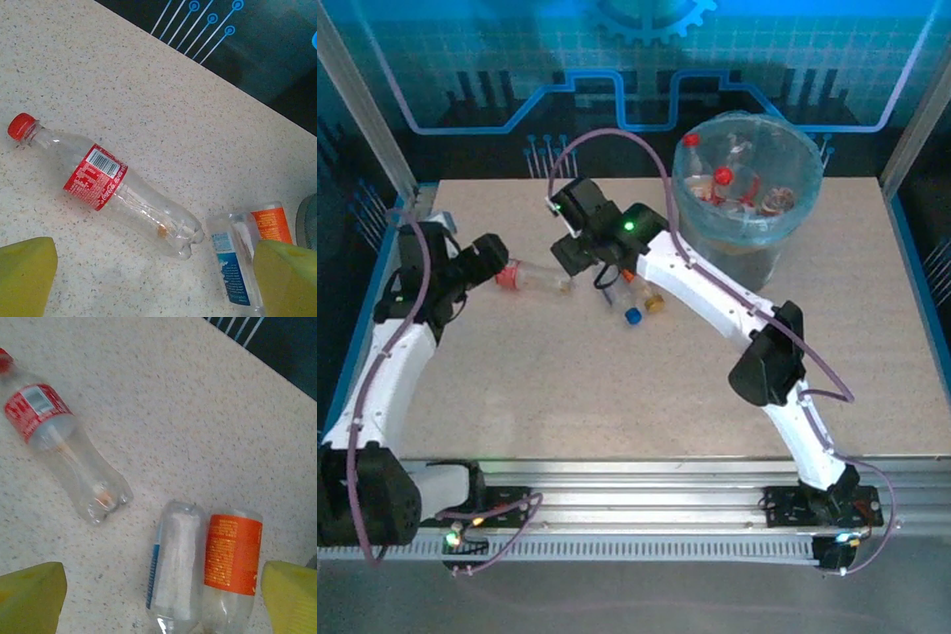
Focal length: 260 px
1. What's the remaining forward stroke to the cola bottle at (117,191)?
154 millimeters.
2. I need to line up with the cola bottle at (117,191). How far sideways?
38 millimeters left.
